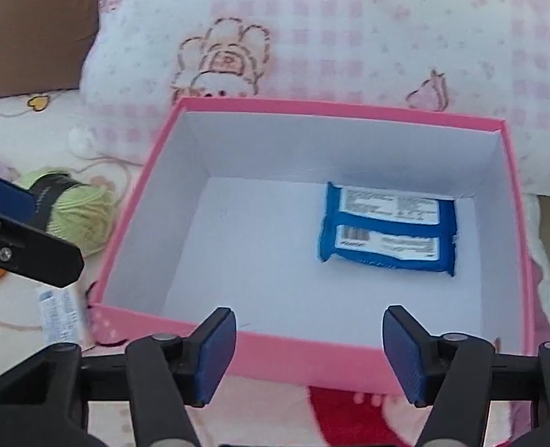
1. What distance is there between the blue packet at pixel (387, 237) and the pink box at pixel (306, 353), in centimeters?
15.5 cm
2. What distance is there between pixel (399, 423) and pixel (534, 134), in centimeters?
29.5 cm
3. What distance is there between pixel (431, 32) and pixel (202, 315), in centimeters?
32.8 cm
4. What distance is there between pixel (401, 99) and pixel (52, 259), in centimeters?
34.3 cm
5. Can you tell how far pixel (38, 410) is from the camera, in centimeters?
6.4 cm
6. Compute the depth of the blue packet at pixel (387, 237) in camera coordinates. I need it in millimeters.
391 mm
